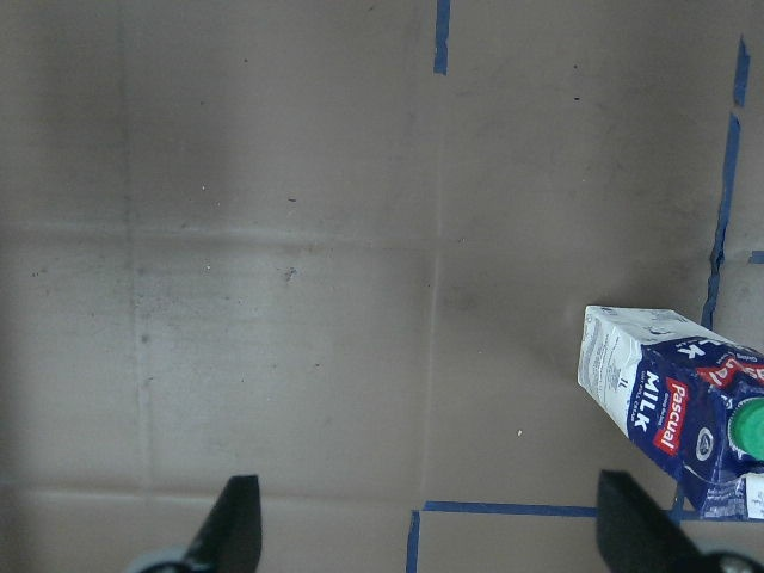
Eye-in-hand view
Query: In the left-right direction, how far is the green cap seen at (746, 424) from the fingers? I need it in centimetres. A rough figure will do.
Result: 17 to the right
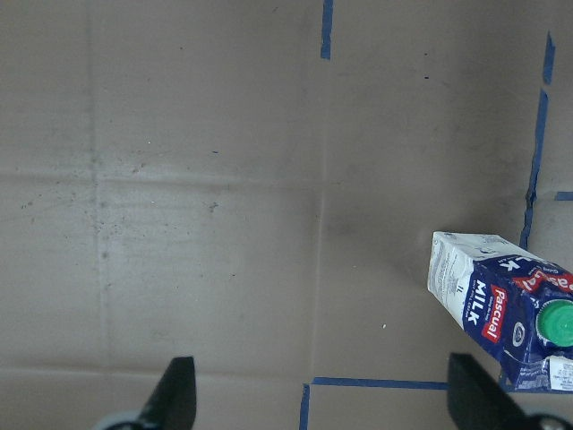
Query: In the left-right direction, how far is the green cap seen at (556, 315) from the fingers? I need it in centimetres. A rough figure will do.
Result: 17 to the right
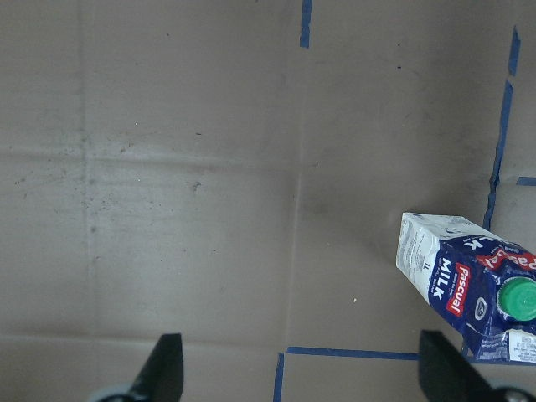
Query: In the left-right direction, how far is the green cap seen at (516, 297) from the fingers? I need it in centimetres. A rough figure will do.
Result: 17 to the right
